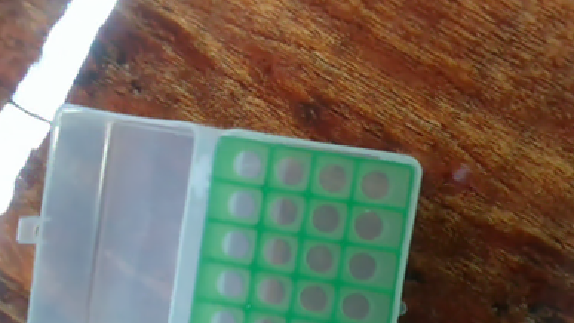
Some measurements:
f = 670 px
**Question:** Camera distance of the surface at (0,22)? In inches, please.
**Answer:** 17.6 in

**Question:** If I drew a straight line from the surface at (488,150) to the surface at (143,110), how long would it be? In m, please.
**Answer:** 0.213 m

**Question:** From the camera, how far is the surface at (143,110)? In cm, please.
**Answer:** 42.9 cm

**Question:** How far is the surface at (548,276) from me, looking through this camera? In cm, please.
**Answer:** 37.7 cm

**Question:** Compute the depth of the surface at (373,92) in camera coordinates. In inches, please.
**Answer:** 15.7 in

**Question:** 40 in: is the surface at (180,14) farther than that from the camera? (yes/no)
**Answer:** no

